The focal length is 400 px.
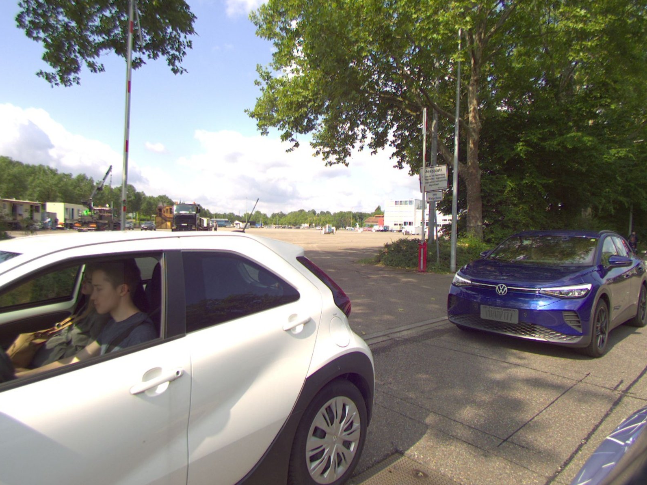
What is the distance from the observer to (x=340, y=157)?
21.2m

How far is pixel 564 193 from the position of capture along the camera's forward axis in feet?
80.0

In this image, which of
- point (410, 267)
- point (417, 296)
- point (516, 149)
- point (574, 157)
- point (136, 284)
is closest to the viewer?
point (136, 284)

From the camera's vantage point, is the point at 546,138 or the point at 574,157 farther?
the point at 574,157

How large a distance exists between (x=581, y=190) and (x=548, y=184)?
2608 millimetres

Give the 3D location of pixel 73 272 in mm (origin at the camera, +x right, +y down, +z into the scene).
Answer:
(-1138, 132, 1764)

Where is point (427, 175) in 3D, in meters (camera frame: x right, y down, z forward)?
(3.44, -2.13, 13.66)

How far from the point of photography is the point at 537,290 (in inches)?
205

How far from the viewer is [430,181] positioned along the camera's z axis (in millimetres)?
13680

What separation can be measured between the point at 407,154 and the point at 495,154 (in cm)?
607

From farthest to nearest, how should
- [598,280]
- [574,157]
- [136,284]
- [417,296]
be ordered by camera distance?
[574,157] → [417,296] → [598,280] → [136,284]

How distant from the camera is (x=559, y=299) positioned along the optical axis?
199 inches

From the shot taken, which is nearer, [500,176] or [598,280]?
[598,280]

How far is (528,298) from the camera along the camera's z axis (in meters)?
5.22

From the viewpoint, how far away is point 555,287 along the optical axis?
5.15 meters

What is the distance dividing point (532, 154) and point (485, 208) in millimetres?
3459

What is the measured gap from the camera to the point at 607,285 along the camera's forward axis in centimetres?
553

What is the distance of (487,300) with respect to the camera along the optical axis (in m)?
5.52

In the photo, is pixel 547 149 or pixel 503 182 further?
pixel 547 149

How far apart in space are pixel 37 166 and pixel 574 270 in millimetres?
80253

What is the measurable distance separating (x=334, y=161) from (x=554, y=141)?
9.89 metres

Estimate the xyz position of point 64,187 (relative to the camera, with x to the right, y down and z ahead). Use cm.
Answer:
(-4074, -833, 6074)

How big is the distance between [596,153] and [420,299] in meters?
14.7
